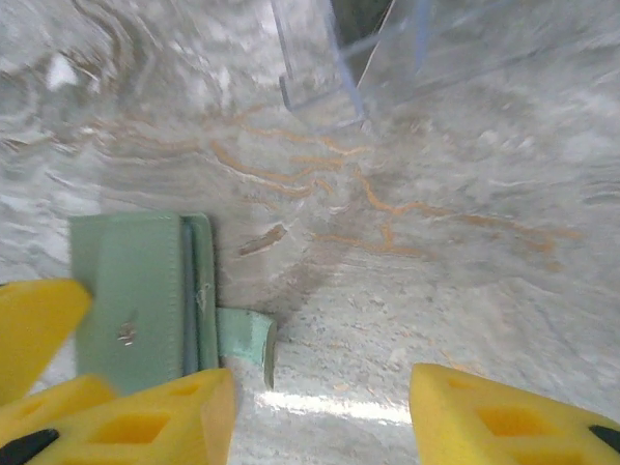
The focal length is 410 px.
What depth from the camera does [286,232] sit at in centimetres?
16.5

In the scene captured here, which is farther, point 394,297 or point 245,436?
point 245,436

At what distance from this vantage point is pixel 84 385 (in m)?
0.094

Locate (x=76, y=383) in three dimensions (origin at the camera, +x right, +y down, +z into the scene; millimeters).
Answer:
(-54, 35, 94)

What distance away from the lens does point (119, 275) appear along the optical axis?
0.575 ft

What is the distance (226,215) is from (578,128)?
13.3cm

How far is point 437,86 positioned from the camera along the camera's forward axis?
0.139 m

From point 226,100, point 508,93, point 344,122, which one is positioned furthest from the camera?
point 226,100

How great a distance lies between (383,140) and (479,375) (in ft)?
0.294

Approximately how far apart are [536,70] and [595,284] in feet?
0.229

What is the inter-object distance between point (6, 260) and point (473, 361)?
0.847ft

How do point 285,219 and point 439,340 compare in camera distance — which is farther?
point 285,219

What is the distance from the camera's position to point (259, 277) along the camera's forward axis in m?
0.171

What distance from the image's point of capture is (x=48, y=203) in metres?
0.223

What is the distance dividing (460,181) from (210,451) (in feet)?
0.361

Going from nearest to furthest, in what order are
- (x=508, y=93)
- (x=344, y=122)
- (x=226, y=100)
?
(x=508, y=93) < (x=344, y=122) < (x=226, y=100)

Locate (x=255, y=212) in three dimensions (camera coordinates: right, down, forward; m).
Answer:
(-0.023, -0.008, 0.171)

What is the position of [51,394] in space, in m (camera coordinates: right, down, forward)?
(-0.057, 0.036, 0.090)

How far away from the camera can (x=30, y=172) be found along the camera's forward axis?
0.747ft

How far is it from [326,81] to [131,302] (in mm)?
122

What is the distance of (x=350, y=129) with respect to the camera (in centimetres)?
15.2

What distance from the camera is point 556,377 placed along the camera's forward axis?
128 mm

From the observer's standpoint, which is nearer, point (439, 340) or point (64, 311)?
point (439, 340)
